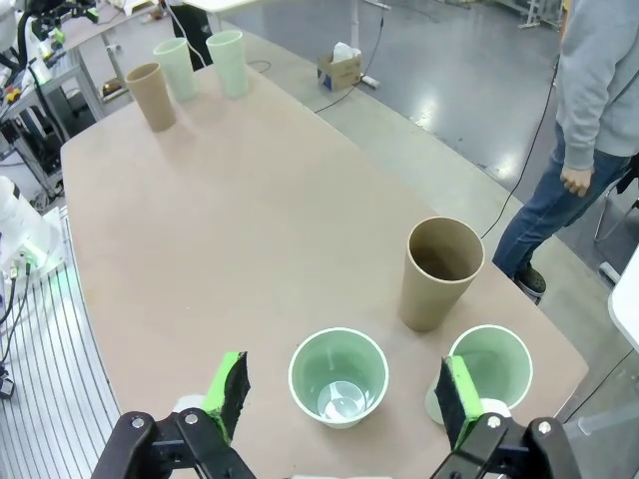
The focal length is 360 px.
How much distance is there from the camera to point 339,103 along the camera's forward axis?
2317 mm

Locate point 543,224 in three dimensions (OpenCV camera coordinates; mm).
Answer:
(744, -87, 1036)

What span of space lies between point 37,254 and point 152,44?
3.71m

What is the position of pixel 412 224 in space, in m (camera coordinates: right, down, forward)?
(0.157, -0.044, 0.591)

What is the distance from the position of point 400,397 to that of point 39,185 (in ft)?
8.69

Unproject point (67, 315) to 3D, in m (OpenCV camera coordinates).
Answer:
(-0.589, 0.153, 0.688)

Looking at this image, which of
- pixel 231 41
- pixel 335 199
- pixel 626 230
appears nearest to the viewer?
pixel 335 199

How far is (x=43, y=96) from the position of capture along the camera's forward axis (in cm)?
157.2

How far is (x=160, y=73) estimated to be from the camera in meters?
0.69

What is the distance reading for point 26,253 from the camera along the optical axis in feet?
2.35

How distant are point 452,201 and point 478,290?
1.37 metres

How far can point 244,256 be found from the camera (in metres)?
0.58

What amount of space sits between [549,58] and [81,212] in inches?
156.33

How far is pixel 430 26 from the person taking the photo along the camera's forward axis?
3063mm

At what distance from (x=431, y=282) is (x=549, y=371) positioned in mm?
271

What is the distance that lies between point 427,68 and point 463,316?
265.4 centimetres

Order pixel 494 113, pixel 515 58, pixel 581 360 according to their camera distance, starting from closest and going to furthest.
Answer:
1. pixel 581 360
2. pixel 494 113
3. pixel 515 58

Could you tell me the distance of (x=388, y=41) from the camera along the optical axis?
2859mm

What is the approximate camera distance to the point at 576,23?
495 mm

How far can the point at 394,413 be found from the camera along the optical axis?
16.79 inches

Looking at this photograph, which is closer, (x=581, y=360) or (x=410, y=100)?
(x=581, y=360)

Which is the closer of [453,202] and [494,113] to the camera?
[453,202]

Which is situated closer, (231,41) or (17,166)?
(231,41)
